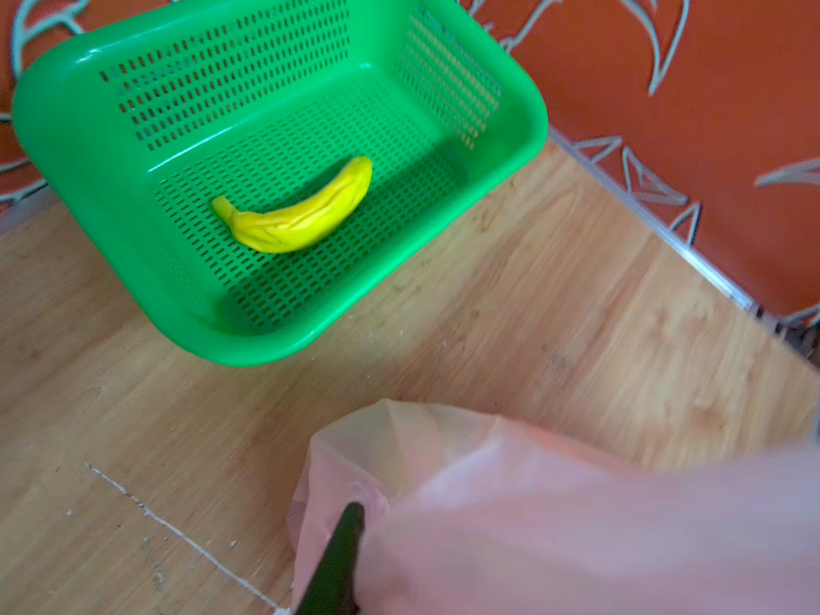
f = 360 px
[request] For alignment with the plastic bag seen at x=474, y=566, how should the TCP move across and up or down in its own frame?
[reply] Shift 2.8 cm right and 3.7 cm down.
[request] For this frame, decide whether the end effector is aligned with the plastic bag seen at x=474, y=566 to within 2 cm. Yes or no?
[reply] no
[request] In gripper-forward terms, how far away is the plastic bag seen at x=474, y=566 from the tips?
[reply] 1.0 cm in the pointing direction.
